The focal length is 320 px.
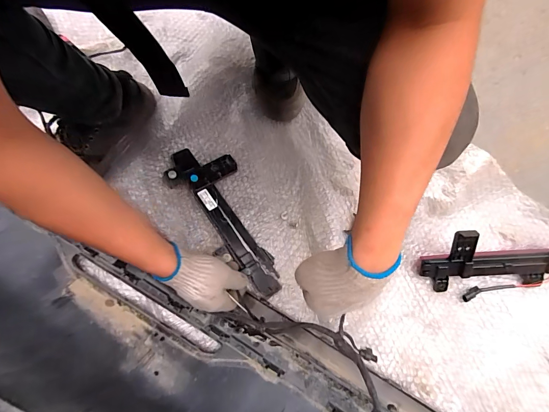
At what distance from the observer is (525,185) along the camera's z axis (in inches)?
22.52

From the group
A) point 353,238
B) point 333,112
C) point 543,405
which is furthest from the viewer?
point 543,405

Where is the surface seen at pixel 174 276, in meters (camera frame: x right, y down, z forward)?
(-0.125, 0.088, 0.406)

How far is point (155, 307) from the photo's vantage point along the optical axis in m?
0.549

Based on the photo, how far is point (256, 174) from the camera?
596 mm

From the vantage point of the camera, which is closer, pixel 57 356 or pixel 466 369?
pixel 57 356

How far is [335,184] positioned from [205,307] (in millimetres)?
308

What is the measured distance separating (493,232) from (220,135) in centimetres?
53.9

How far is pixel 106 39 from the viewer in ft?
2.178

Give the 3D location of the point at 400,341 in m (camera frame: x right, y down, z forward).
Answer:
(0.214, 0.230, 0.526)

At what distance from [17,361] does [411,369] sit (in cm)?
54.9

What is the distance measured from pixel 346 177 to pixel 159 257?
14.12 inches

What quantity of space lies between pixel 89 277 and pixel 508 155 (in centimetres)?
79.3

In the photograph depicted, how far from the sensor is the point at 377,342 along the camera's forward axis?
52.7cm

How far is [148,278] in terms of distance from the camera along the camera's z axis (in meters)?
0.552

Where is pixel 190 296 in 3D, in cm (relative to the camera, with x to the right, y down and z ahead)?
(-11.3, 12.3, 44.0)

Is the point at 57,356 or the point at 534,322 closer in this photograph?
the point at 57,356

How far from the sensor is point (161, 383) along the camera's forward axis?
485mm

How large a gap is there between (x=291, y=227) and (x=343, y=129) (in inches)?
9.80

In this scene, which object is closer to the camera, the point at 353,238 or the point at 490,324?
the point at 353,238

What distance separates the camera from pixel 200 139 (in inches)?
23.95

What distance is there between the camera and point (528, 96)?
2.047 feet

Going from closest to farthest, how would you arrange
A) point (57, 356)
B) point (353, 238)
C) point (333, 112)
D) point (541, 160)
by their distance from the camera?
point (353, 238), point (333, 112), point (57, 356), point (541, 160)
